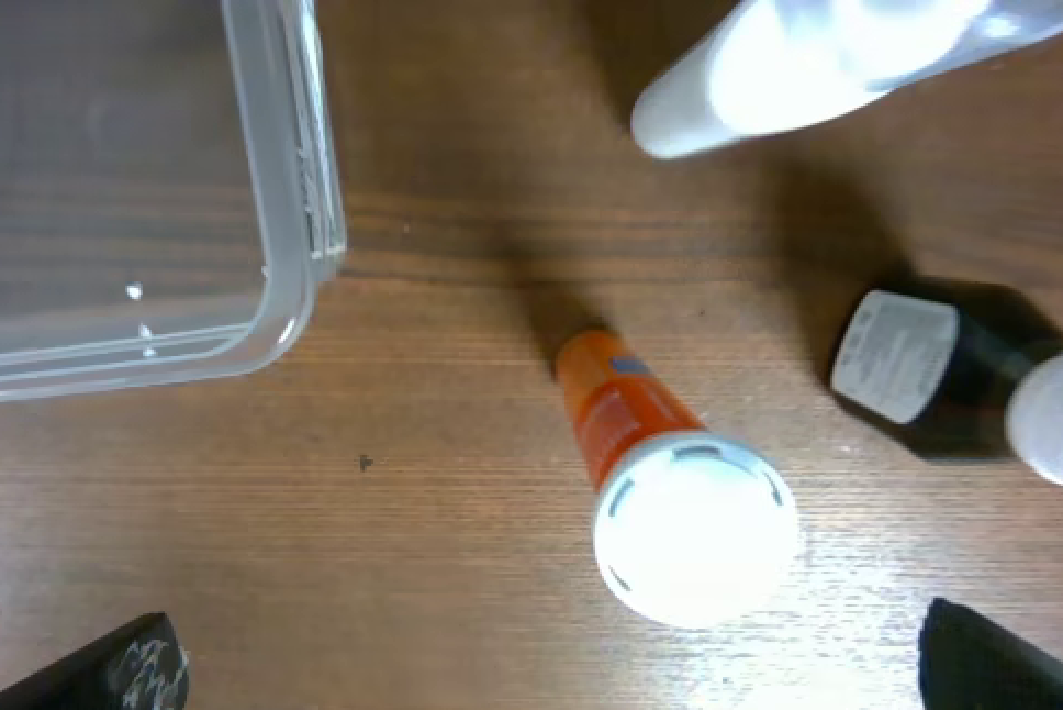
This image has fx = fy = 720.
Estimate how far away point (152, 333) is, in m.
0.245
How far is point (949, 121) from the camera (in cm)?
23.7
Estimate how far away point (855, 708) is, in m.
0.291
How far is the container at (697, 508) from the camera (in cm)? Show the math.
True span ≈ 2.8 cm
Edge pixels: (597, 554), (704, 426)
Span in pixels = √((704 − 597)² + (554 − 426)²) = 167 px
Distance = focal length × true span / span in pixels = 720 × 2.8 / 167 = 12.1 cm
